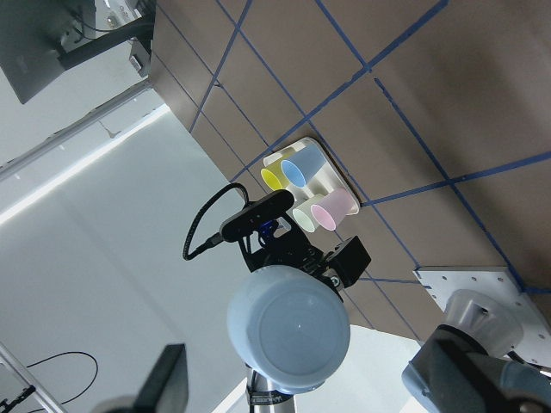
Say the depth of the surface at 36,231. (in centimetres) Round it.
approximately 225 centimetres
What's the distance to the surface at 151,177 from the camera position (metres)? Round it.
approximately 2.49 metres
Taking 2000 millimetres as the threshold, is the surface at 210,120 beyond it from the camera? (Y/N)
N
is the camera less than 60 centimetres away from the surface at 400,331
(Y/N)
N
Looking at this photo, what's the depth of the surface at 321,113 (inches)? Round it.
approximately 32 inches
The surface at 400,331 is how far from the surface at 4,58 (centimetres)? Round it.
approximately 135 centimetres
